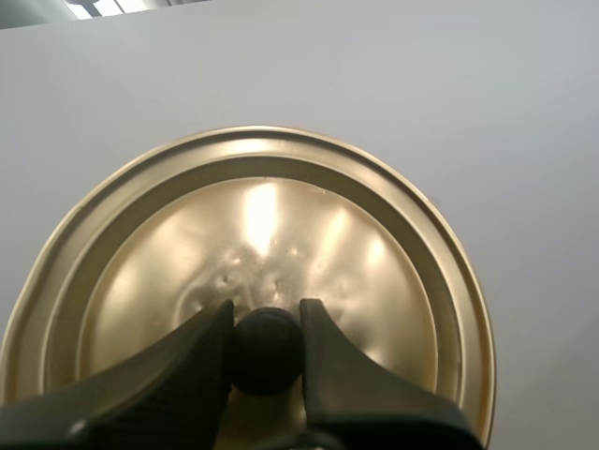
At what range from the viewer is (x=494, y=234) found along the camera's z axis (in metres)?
0.415

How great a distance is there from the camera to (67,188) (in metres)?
0.375

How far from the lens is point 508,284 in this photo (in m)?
0.419

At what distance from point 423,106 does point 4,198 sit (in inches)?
17.89

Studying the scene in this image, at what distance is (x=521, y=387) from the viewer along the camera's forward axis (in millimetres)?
424

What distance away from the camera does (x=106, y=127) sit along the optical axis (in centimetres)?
38.0

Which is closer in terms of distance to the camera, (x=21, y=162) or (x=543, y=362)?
(x=21, y=162)

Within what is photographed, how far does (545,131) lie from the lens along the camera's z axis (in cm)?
41.0

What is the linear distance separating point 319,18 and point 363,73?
0.078 meters

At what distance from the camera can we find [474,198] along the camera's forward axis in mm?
411

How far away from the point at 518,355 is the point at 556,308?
0.234 ft

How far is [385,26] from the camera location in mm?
396

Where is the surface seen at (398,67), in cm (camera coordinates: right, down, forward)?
(10.1, -17.1, 39.7)

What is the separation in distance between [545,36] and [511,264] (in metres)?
0.260

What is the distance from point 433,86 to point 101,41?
36.3 centimetres

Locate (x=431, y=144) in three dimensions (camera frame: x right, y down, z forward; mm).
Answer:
(140, -88, 404)

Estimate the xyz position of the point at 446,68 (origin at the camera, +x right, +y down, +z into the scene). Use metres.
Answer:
(0.155, -0.171, 0.399)

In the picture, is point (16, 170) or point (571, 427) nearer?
point (16, 170)

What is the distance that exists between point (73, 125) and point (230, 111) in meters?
0.165

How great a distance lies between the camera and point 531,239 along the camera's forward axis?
0.419 metres

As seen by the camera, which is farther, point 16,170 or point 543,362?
point 543,362
